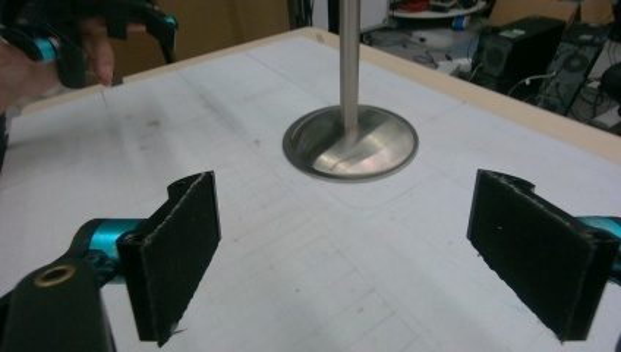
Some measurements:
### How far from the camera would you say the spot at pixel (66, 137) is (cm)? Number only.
40.6

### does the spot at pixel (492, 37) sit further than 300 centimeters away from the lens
nope

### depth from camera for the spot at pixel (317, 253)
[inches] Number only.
9.5

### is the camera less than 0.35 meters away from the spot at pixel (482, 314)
yep

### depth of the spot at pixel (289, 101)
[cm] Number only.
43.2

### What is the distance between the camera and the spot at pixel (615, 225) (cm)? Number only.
7.0

